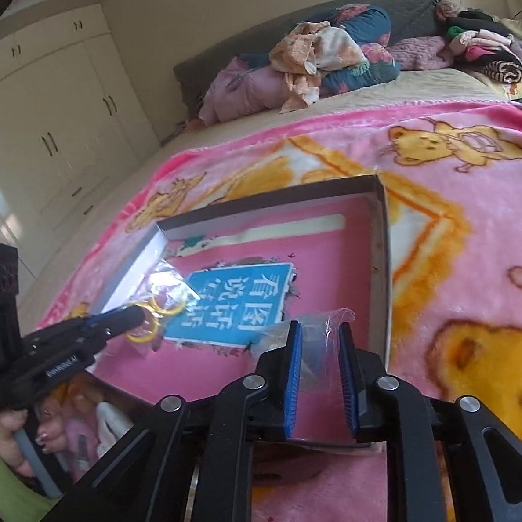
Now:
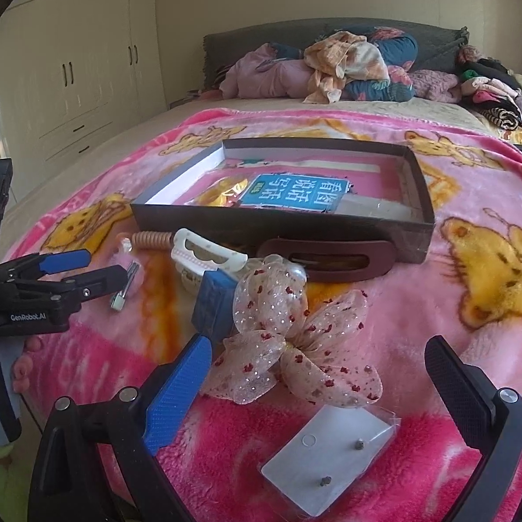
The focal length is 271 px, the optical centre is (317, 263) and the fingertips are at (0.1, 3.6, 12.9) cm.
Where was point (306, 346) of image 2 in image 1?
out of view
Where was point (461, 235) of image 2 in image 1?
[463, 363]
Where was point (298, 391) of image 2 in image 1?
out of view
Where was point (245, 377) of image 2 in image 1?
out of view
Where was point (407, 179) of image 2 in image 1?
[381, 236]
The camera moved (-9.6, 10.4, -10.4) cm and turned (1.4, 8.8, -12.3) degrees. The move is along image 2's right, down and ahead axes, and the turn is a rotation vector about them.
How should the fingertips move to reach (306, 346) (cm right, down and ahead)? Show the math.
Same point in image 1: out of view, so can't triangulate
Depth by eye ≈ 15.0 cm
Right of the camera ≈ -0.7 cm
Down from the camera ≈ 4.8 cm
From the fingertips = (right, down, depth) − fingertips = (-0.7, 4.8, 15.0) − (0.1, 3.6, 12.9) = (-0.8, 1.2, 2.1) cm
Would closing now pinch that exact spot? no
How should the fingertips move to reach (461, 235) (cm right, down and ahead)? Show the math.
Same point in image 1: (463, 363)
Lens distortion: too large to triangulate
Depth by eye ≈ 24.3 cm
Right of the camera ≈ 14.4 cm
Down from the camera ≈ -2.8 cm
From the fingertips = (right, down, depth) − fingertips = (14.4, -2.8, 24.3) − (0.1, 3.6, 12.9) = (14.3, -6.4, 11.4) cm
Would closing now pinch that exact spot? no
